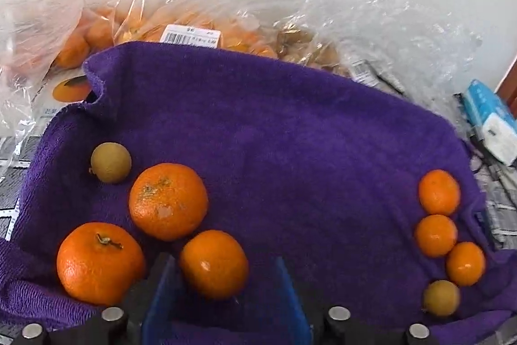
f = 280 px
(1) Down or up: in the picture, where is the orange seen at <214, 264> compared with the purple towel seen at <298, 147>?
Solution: Down.
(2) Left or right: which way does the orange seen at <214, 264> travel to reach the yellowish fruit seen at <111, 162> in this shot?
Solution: Left.
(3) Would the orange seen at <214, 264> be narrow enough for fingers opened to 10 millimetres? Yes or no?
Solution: No.
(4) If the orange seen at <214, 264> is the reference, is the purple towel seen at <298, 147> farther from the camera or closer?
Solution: Farther.
